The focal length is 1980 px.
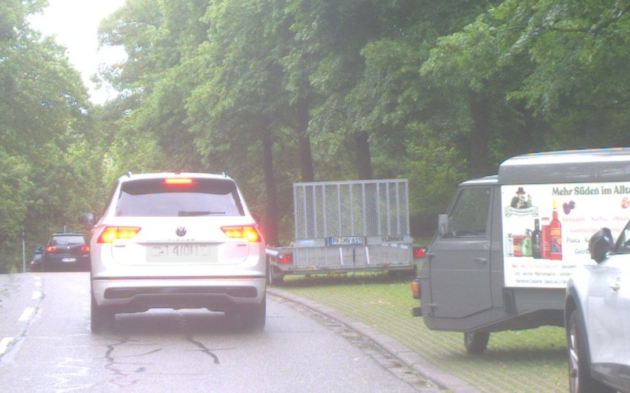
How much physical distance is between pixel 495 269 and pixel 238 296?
4010 mm

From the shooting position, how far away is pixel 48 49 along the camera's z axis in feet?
242

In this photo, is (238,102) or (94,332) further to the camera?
(238,102)

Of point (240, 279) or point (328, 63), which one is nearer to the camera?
point (240, 279)

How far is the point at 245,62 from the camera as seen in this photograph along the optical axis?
50.4 meters

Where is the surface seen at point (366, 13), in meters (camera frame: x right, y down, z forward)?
(1.17, -4.17, 45.38)

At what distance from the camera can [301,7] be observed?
47.9 metres

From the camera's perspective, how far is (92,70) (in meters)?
75.2

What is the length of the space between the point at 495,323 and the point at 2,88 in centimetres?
5741

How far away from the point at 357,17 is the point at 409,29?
1388 mm

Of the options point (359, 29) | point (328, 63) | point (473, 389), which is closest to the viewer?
point (473, 389)

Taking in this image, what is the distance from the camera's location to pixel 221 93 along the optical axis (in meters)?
49.5

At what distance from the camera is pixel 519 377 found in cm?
1490

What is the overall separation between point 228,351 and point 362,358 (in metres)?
1.31

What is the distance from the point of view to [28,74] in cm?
6778

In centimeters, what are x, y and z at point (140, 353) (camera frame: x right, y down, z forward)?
(-155, 139, 1760)

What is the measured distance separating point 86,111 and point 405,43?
1321 inches

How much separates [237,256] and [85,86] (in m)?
54.1

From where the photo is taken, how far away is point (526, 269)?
51.4 feet

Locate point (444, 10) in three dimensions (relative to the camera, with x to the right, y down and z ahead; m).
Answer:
(2.73, -3.90, 41.92)

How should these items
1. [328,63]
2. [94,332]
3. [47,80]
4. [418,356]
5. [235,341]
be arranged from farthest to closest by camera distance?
[47,80] > [328,63] > [94,332] > [235,341] > [418,356]

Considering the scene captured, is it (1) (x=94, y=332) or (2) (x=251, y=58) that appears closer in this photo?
(1) (x=94, y=332)

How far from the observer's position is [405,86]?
4144 cm
